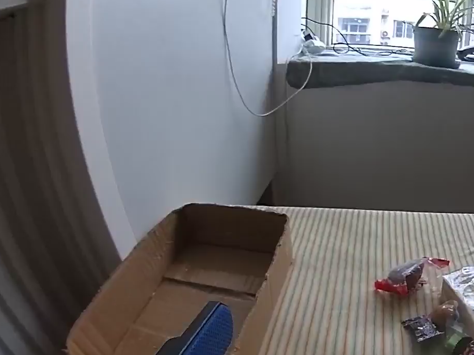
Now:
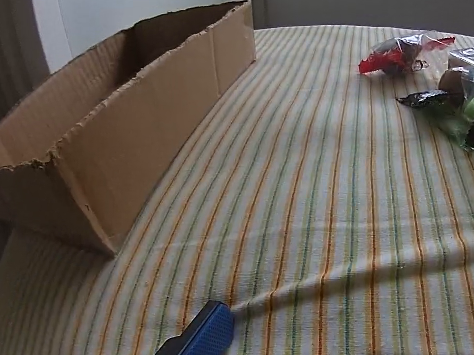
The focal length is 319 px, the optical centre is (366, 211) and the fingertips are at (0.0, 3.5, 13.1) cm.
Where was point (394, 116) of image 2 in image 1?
[398, 345]
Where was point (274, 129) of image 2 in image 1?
out of view
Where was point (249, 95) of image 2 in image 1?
[295, 312]
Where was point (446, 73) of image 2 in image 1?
[438, 307]
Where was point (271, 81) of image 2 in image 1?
[309, 294]
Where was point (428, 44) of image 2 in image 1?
[429, 261]
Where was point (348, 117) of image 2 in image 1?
[367, 346]
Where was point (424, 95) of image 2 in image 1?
[421, 328]
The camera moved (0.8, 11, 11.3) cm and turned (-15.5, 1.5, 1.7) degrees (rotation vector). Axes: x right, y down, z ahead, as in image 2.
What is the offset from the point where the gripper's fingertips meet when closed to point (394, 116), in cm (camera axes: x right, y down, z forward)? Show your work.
Same point in image 1: (398, 345)
Lens distortion: too large to triangulate
Estimated depth ≈ 20.0 cm
Right of the camera ≈ 1.8 cm
Down from the camera ≈ -6.2 cm
Offset = (right, down, depth) - fingertips = (1.8, -6.2, 20.0) - (0.0, 3.5, 13.1) = (1.8, -9.7, 6.9) cm
Is that point where the fingertips would close? no
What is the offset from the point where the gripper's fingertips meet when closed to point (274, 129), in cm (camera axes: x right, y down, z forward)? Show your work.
Same point in image 1: out of view, so can't triangulate
Estimated depth ≈ 18.3 cm
Right of the camera ≈ -5.6 cm
Down from the camera ≈ -5.0 cm
Offset = (right, down, depth) - fingertips = (-5.6, -5.0, 18.3) - (0.0, 3.5, 13.1) = (-5.6, -8.5, 5.2) cm
Is that point where the fingertips would close? no
